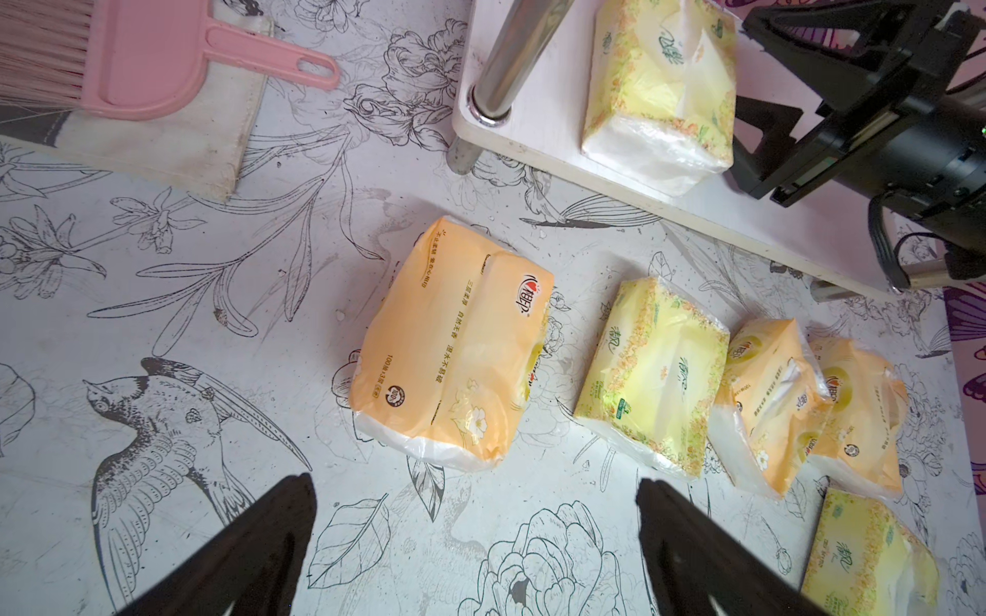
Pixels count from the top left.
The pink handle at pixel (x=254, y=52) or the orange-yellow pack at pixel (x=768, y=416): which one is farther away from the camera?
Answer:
the orange-yellow pack
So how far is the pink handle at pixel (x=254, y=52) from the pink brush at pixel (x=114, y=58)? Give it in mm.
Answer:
74 millimeters
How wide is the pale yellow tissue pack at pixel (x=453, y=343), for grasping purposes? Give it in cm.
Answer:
10.5 centimeters
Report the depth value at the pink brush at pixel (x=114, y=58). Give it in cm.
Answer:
20.2 centimeters
